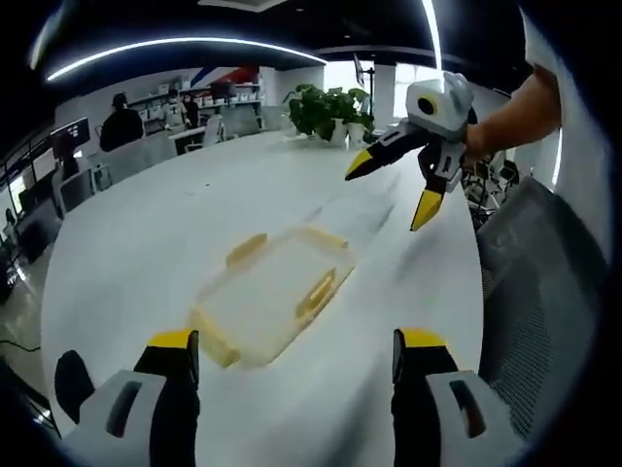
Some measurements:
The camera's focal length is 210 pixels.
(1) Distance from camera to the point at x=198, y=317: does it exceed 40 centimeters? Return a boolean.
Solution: false
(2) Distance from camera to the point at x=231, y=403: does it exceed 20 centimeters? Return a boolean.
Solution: false
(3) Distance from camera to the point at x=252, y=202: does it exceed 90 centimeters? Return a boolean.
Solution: false
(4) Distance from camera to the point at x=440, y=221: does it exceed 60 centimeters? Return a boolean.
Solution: false
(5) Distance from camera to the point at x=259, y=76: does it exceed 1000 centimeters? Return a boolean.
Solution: false
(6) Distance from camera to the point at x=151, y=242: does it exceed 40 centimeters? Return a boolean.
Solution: false
